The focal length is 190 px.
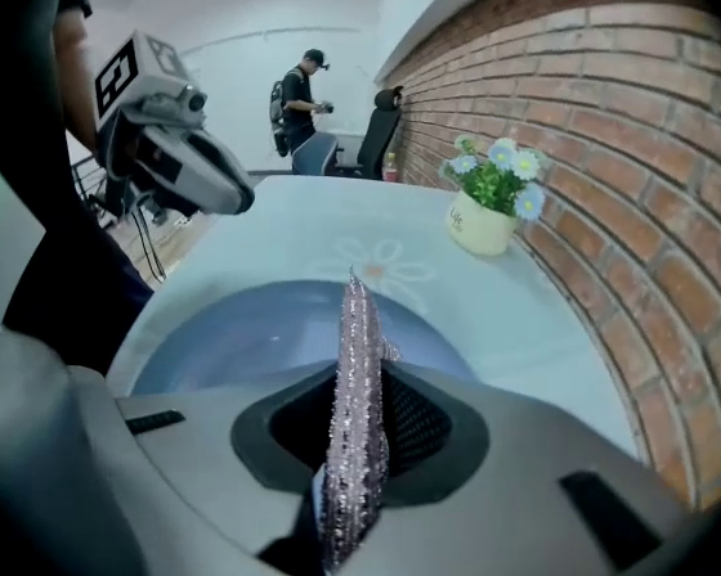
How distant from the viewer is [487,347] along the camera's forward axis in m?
0.177

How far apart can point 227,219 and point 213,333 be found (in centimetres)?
24.9

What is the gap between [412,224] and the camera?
1.091ft

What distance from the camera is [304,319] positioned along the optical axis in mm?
170

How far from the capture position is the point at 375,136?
45.20 inches

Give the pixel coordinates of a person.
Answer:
(299, 103)

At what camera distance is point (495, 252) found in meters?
0.276

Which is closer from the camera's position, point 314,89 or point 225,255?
point 225,255

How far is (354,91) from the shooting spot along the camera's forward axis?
5.826 ft

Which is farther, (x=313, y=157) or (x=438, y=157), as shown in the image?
(x=313, y=157)

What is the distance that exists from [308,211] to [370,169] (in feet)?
3.466

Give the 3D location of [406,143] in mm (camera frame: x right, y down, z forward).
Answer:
(292, -918, 1034)

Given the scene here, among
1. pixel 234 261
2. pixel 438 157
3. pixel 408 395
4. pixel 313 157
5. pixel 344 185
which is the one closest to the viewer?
pixel 408 395

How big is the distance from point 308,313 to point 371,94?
2.943 metres

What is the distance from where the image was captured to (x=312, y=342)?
6.37 inches

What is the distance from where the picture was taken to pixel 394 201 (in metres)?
0.397

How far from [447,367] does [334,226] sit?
9.89 inches

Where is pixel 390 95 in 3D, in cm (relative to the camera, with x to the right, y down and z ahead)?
(18.9, -120.5, 89.0)
